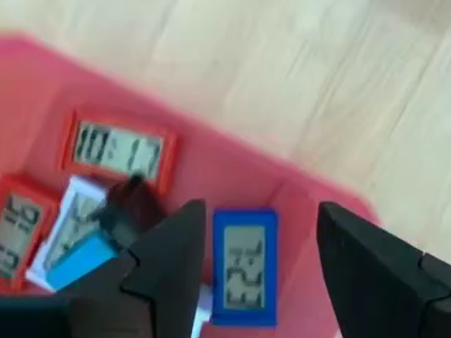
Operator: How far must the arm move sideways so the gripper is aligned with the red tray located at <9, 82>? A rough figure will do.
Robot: Left by 11 cm
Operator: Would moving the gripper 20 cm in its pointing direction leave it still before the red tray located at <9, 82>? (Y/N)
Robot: N
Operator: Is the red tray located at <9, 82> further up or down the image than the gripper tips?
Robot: Up
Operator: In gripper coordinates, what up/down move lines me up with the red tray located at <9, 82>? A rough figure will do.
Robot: Up by 2 cm
